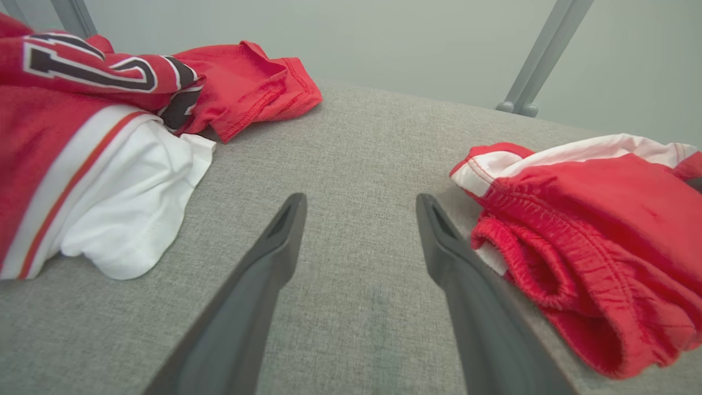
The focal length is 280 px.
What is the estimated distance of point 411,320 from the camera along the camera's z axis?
139 mm

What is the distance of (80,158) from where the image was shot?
0.409 feet

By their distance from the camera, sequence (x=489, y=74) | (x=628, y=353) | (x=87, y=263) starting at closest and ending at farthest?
(x=628, y=353) < (x=87, y=263) < (x=489, y=74)

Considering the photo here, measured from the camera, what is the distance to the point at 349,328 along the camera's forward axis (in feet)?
0.439

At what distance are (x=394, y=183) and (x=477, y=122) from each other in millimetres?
144

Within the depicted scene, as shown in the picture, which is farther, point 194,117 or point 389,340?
point 194,117

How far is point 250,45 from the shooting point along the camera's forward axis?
27.9 centimetres

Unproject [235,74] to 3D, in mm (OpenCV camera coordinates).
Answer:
(-104, -111, 242)

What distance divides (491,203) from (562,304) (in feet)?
0.198

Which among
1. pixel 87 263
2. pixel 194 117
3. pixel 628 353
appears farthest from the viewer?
pixel 194 117

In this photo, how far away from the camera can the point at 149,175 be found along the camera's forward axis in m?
0.149

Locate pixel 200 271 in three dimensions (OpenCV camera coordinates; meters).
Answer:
(-0.079, 0.039, 0.145)

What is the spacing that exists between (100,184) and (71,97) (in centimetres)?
4.4

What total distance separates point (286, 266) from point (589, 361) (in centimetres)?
15.4

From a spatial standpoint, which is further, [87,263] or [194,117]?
[194,117]

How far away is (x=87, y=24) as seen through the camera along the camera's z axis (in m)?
0.557

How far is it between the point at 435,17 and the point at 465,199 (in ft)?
1.585

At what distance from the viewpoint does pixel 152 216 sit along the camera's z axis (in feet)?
0.477

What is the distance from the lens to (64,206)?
4.98 inches

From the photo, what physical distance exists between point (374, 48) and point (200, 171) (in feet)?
1.678

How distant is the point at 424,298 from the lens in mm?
146

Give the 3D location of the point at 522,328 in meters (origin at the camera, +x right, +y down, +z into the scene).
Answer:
(0.039, 0.030, 0.061)

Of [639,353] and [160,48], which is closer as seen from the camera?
[639,353]
